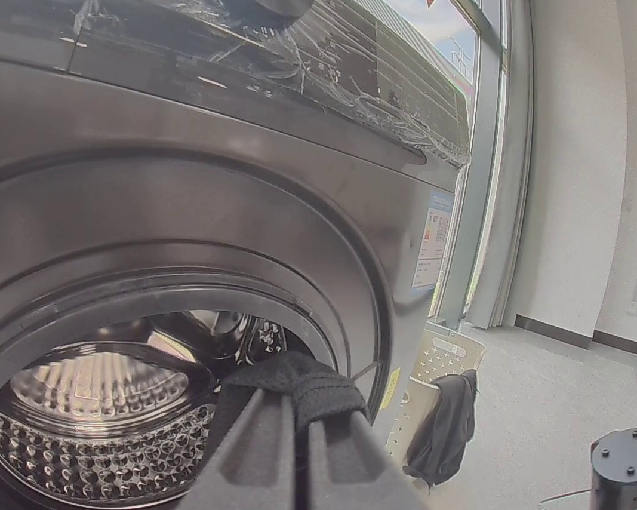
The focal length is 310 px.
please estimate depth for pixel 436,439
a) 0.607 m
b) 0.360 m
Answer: a
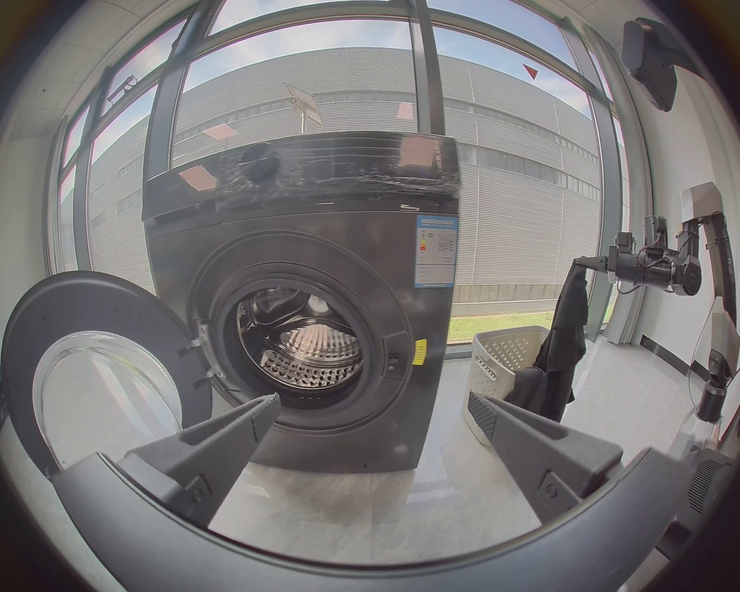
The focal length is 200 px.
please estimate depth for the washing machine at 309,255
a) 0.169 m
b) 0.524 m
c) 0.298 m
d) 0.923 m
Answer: c
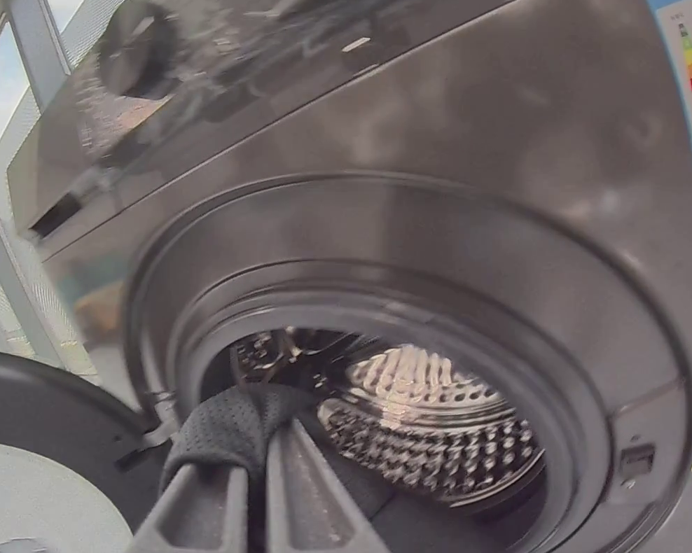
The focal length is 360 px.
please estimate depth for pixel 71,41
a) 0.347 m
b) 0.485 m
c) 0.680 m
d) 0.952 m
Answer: d
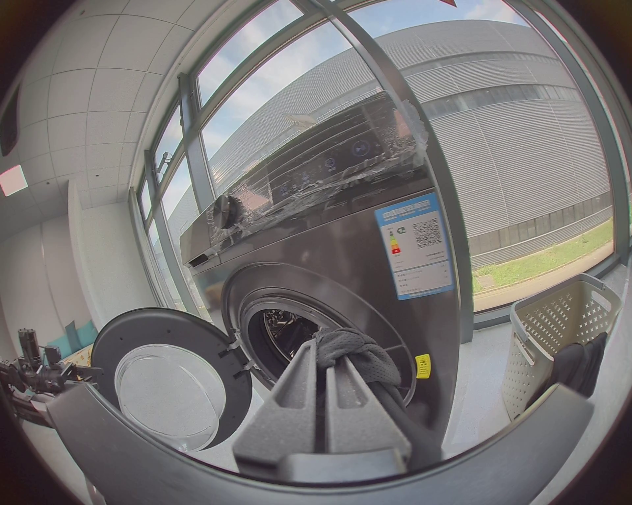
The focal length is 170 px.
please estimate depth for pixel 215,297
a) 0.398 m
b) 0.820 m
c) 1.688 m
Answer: a
